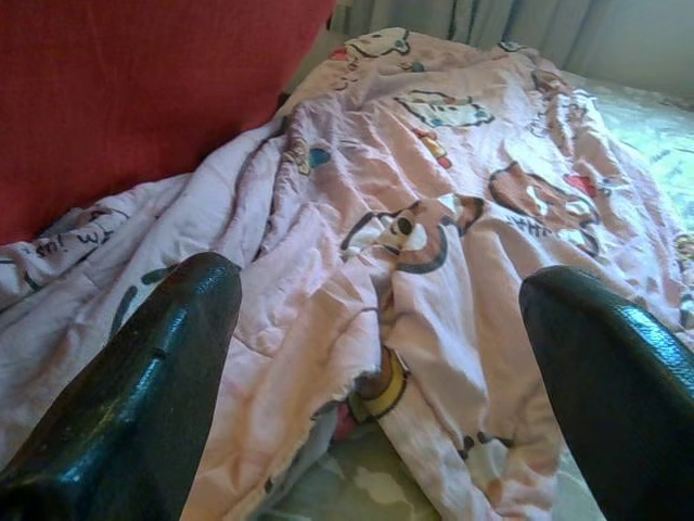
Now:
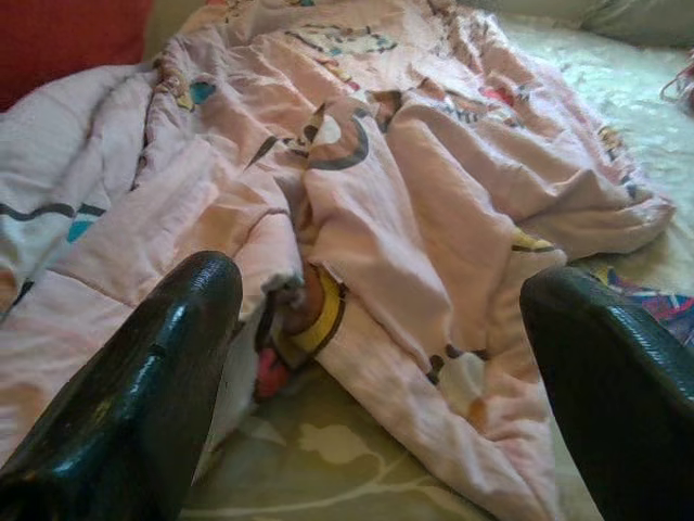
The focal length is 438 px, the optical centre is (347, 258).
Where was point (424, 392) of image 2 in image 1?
[454, 465]
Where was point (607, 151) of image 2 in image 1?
[678, 261]
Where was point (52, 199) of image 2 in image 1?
hidden
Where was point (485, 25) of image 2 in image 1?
[583, 108]
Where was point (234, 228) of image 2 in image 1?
[338, 319]
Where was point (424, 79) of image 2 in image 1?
[512, 163]
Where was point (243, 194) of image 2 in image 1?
[346, 288]
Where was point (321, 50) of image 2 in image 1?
[423, 120]
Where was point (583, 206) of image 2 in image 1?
hidden
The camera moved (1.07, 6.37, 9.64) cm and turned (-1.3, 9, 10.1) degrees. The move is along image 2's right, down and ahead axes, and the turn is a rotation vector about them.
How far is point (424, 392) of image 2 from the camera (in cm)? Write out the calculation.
Match in image 1: (454, 465)
Lens distortion: small
Without the rotation = (454, 465) rotated by (1.3, -9, -10.1) degrees = (415, 432)
Parallax in y = 432 - 392 = 40 px
Pixels from centre = 432 - 258 = 174 px
Depth = (focal length * move down - pixels from centre * move ahead) / parallax = (438 * 6.37 - 174 * 9.64) / 40 = (2790.06 - 1677.36) / 40 = 1112.7 / 40 = 27.8 cm
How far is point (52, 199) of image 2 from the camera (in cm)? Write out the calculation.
Match in image 1: hidden, so can't triangulate
Estimated depth: about 30.8 cm
